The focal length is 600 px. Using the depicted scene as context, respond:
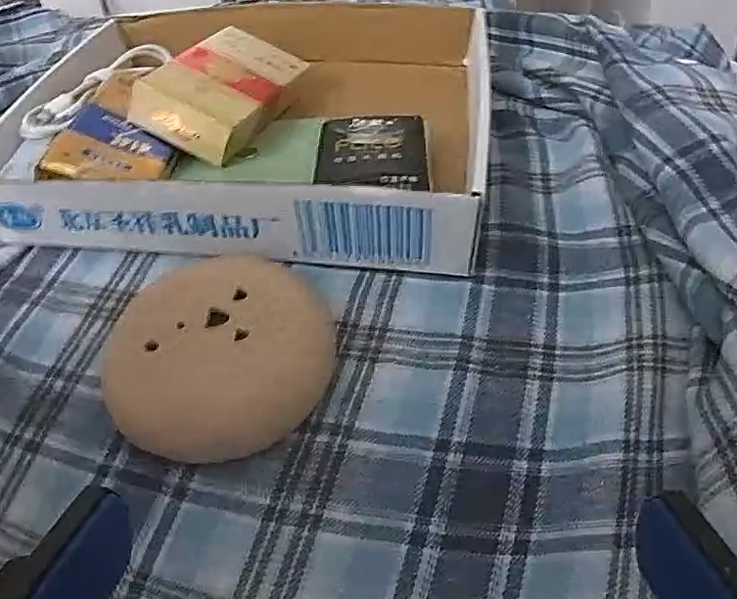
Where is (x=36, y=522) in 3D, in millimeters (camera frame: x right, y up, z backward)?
(-108, -71, -164)

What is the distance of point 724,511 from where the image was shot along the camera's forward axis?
141 mm

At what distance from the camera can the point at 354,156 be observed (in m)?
0.246

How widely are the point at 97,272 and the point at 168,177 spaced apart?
0.055 meters

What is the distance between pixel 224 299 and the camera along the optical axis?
0.204 m

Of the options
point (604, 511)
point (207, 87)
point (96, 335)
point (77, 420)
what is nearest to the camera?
point (604, 511)

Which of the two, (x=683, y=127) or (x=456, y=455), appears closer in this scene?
(x=456, y=455)

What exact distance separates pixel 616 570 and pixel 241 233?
0.574 ft

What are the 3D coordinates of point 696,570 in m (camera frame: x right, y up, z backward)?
(0.051, -0.042, -0.077)

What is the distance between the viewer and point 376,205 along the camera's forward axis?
0.206m

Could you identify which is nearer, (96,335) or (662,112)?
(96,335)

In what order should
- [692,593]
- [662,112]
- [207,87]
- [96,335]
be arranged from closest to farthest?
[692,593] → [96,335] → [662,112] → [207,87]

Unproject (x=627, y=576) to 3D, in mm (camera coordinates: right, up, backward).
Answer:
(74, -79, -147)

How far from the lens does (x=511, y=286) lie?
225mm

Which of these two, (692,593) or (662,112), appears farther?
(662,112)

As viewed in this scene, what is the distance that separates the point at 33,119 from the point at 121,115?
57 mm

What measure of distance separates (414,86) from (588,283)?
0.550 ft

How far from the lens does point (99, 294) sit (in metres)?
0.232

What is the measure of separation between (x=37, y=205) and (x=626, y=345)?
0.242 metres

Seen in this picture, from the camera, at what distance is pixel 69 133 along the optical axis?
243 millimetres

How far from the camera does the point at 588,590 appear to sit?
0.146 metres

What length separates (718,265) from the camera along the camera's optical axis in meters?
0.181

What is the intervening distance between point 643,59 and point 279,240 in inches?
8.52
